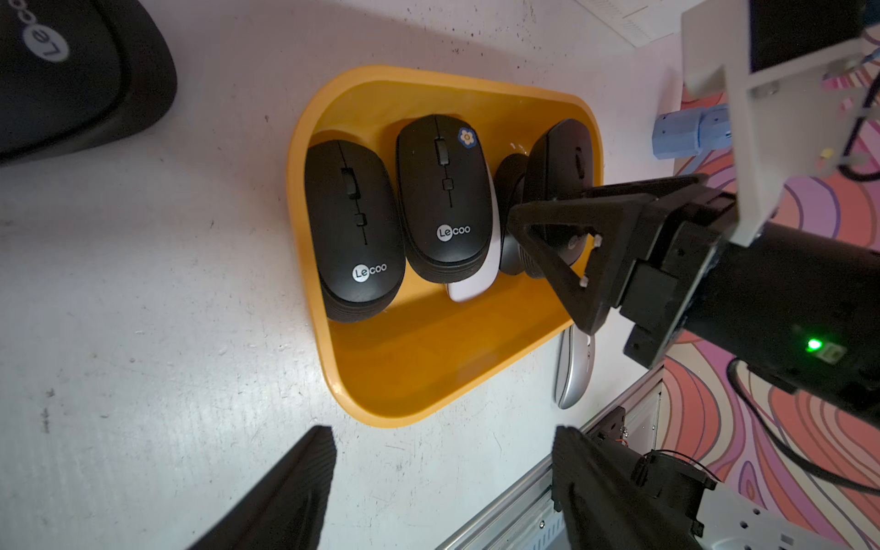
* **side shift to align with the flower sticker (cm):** right: 1.5
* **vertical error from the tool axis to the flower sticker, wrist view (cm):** up: 7.3
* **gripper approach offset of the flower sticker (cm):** 13.8
